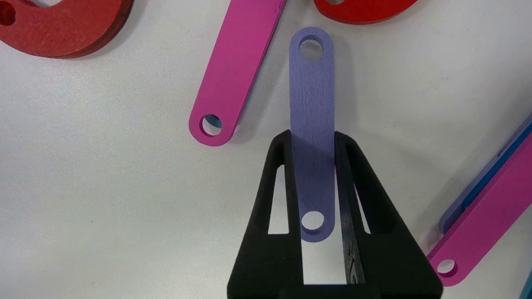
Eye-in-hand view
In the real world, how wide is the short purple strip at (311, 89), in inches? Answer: 0.7 inches
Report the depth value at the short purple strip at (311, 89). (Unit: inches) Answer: 4.6 inches
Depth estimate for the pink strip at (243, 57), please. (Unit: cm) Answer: 12.2 centimeters
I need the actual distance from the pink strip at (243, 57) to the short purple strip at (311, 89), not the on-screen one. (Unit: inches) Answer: 1.3 inches
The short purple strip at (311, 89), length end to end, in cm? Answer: 8.9 centimeters
